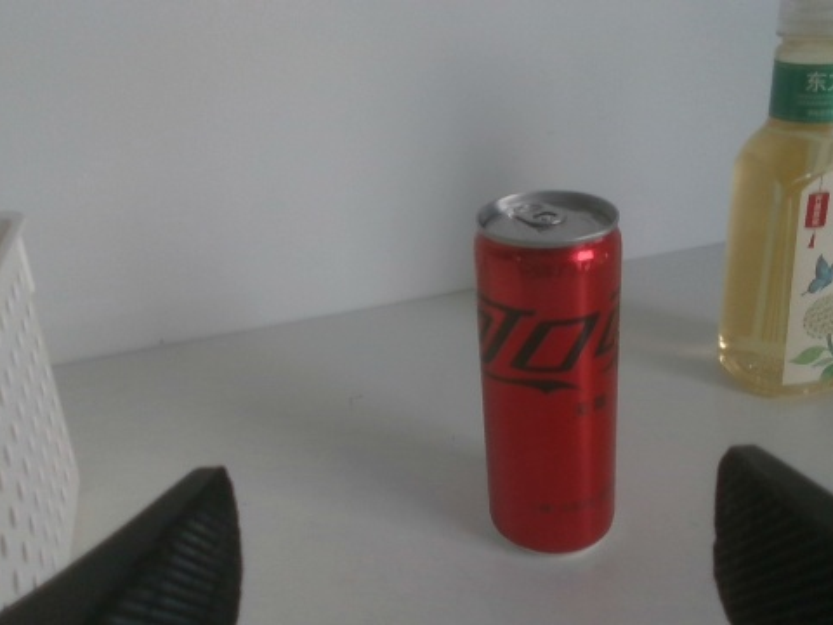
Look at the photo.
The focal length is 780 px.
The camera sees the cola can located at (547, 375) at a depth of 295 mm.
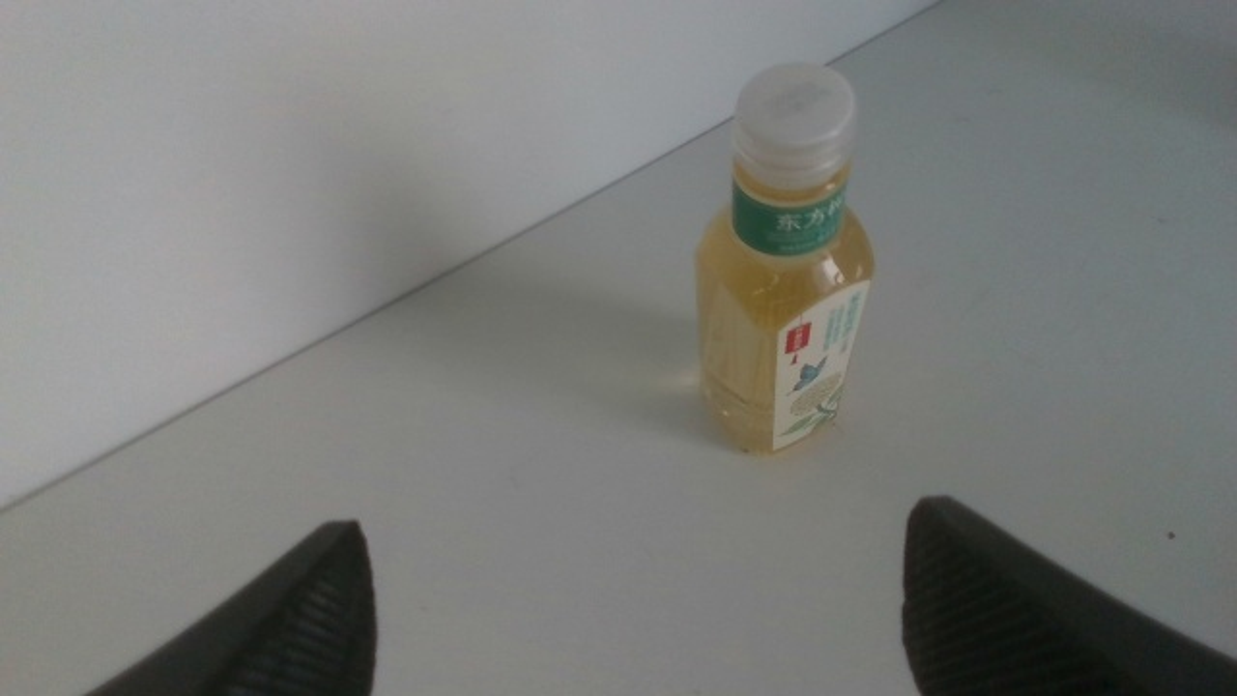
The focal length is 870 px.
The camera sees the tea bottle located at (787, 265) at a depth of 325 mm.
